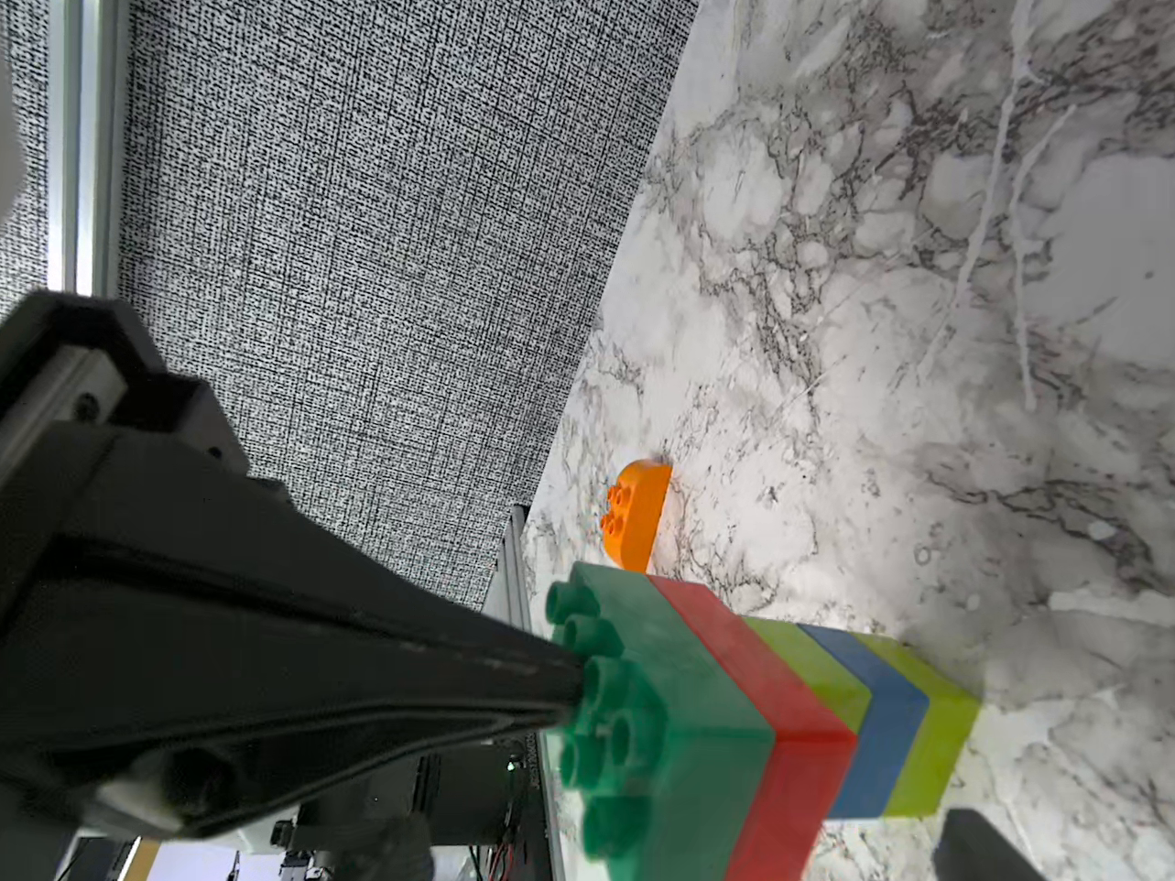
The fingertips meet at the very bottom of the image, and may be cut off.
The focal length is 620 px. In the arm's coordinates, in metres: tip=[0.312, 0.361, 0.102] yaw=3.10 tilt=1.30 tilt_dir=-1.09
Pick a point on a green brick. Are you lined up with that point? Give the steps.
Green brick: at (677, 737)
Spot straight below the gripper: (1046, 870)
Error right in the picture ≈ 0.004 m
Error up in the picture ≈ 0.016 m
Picture right, in the arm's axes = (cos(yaw), sin(yaw)) = (cos(3.10), sin(3.10)) = (-0.999, 0.042)
Picture up, in the arm's axes = (-sin(yaw), cos(yaw)) = (-0.042, -0.999)
Move = error right × picture right + error up × picture up = 0.004 × (-0.999, 0.042) + 0.016 × (-0.042, -0.999) = (-0.005, -0.016) m
Goal = tip + move = (0.312, 0.361) + (-0.005, -0.016) = (0.307, 0.345) m
Length of the move = √((-0.005)² + (-0.016)²) = 0.017 m
Lined up (within 0.02 m)? 0.017 < 0.02, so yes
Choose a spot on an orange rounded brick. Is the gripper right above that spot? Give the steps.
Orange rounded brick: at (634, 511)
Spot straight below the gripper: (1046, 870)
Error right in the picture ≈ -0.183 m
Error up in the picture ≈ 0.169 m
Picture right, in the arm's axes = (cos(yaw), sin(yaw)) = (cos(3.10), sin(3.10)) = (-0.999, 0.042)
Picture up, in the arm's axes = (-sin(yaw), cos(yaw)) = (-0.042, -0.999)
Move = error right × picture right + error up × picture up = -0.183 × (-0.999, 0.042) + 0.169 × (-0.042, -0.999) = (0.176, -0.177) m
Goal = tip + move = (0.312, 0.361) + (0.176, -0.177) = (0.488, 0.184) m
Length of the move = √(0.176² + (-0.177)²) = 0.250 m
Lined up (within 0.02 m)? 0.250 ≥ 0.02, so no
